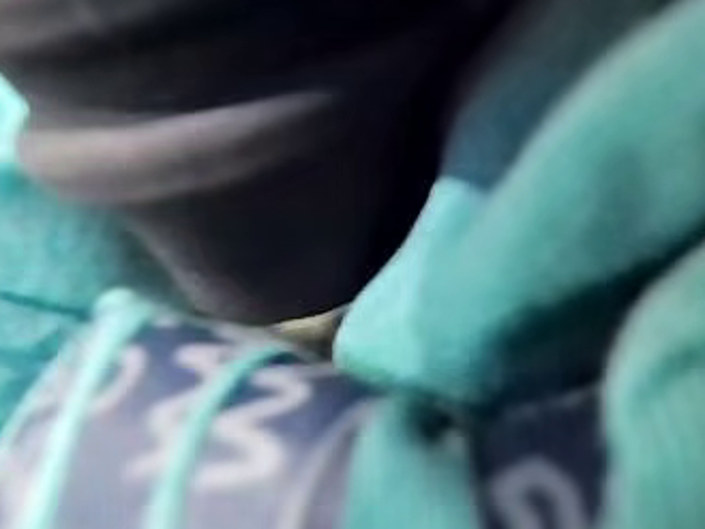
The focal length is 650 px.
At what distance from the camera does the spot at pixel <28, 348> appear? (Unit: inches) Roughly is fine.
The spot at pixel <28, 348> sits about 3 inches away.
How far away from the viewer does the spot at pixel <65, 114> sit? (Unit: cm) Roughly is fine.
6 centimetres, roughly.
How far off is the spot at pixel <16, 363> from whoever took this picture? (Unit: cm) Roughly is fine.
Looks like 7 centimetres.
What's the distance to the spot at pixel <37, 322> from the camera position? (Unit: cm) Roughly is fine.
The camera is 7 centimetres from the spot at pixel <37, 322>.
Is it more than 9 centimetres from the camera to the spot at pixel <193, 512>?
nope
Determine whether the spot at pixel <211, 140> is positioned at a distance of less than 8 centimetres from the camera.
yep
